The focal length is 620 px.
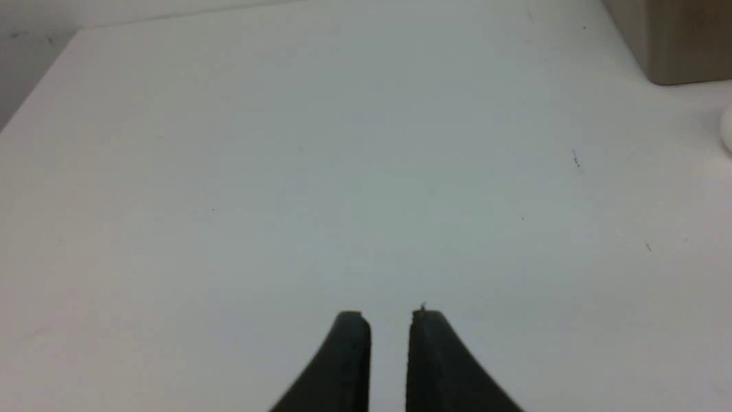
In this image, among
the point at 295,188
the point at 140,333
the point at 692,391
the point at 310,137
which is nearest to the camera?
the point at 692,391

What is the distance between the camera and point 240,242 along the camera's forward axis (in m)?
0.344

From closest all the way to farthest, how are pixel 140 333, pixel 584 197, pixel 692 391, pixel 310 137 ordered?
pixel 692 391 < pixel 140 333 < pixel 584 197 < pixel 310 137

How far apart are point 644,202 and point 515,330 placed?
10.6 cm

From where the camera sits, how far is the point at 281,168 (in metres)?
0.388

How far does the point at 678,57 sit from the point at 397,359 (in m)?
0.249

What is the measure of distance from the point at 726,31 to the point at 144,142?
1.212ft

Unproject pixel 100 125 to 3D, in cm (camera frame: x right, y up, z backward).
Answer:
(-19.4, 5.9, -45.7)

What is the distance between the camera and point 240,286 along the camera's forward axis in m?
0.321

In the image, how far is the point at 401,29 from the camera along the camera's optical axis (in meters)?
0.498

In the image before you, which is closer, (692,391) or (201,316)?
(692,391)

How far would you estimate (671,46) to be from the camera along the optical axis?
360 mm

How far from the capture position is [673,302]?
0.905 ft

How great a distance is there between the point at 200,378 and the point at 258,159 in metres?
0.158

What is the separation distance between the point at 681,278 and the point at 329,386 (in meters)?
0.248

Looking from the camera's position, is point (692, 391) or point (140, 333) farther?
point (140, 333)

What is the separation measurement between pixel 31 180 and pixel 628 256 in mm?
371

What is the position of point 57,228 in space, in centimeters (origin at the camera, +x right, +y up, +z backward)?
(-18.5, -1.4, -37.6)

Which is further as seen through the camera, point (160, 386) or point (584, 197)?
point (584, 197)

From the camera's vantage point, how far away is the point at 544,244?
0.311 metres

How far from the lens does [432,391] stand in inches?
3.49

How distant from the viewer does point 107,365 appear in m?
0.296

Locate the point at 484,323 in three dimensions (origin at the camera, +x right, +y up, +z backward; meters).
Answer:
(0.054, -0.054, -0.282)
